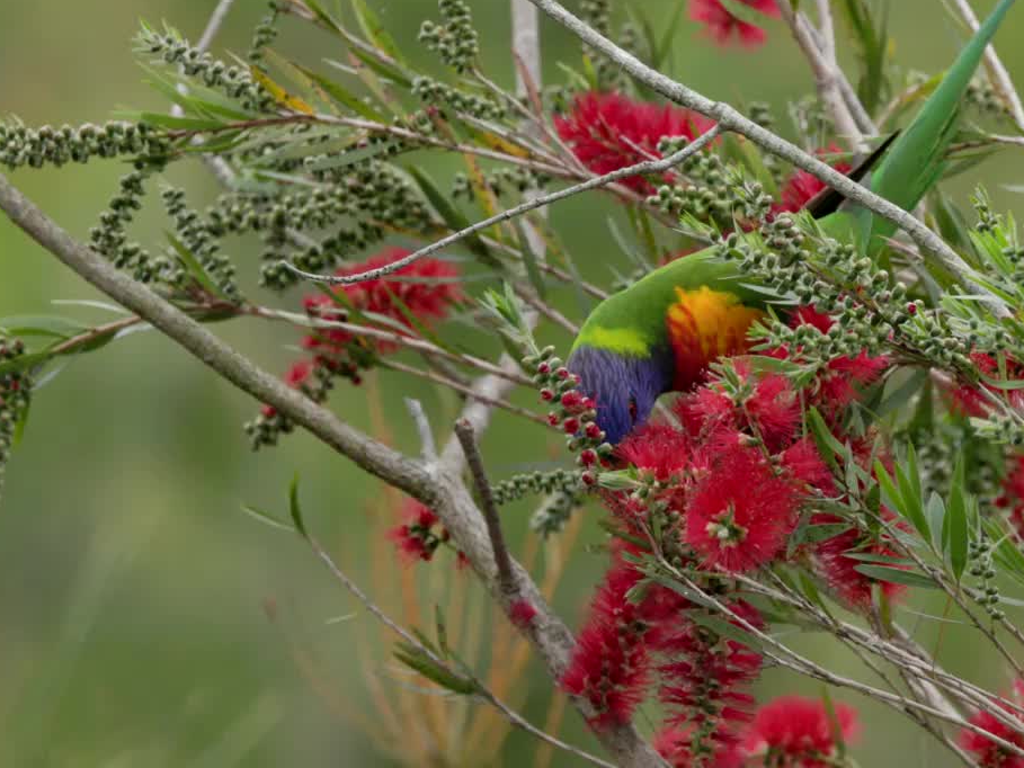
Operator: Estimate the camera's range to the spot at pixel [566, 152].
Robot: Depth: 45.2 inches.
Operator: Nearer to camera: the spot at pixel [795, 405], or the spot at pixel [219, 128]?
Robot: The closer one is the spot at pixel [795, 405].
Operator: I'd like to know which is nearer the camera: the thin twig at [526, 208] or the spot at pixel [514, 103].
Robot: Looks like the thin twig at [526, 208].
